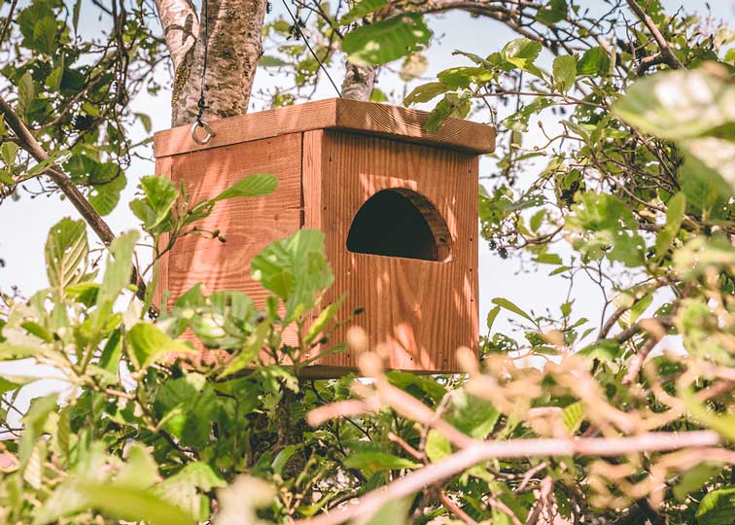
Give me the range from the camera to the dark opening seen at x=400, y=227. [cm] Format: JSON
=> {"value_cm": 171.2}
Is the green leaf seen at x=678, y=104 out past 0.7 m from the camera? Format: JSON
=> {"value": true}
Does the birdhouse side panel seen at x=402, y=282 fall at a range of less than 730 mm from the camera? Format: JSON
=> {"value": false}
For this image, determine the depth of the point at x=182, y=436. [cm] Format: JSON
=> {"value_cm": 112.8}
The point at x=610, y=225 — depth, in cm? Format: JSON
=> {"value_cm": 109.9}
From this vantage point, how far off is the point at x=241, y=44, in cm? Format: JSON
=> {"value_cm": 175.4}
